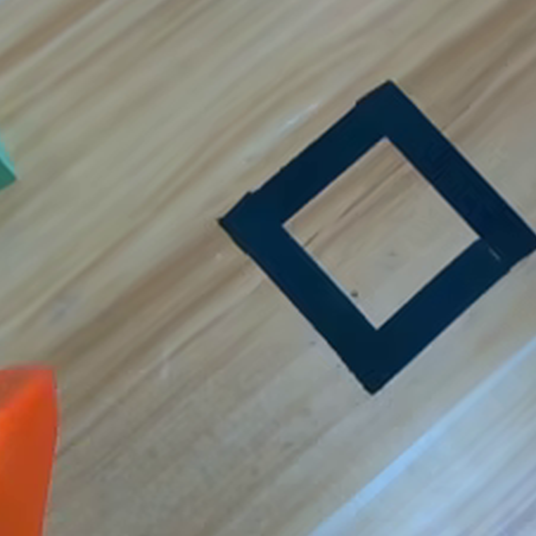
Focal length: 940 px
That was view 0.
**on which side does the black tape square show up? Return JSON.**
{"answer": "right"}

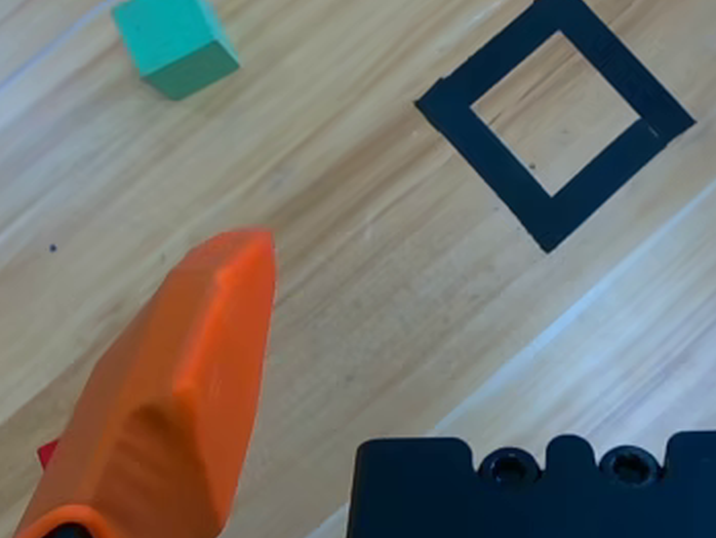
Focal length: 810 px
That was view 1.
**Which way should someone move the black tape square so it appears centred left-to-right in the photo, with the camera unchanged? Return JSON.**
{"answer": "left"}

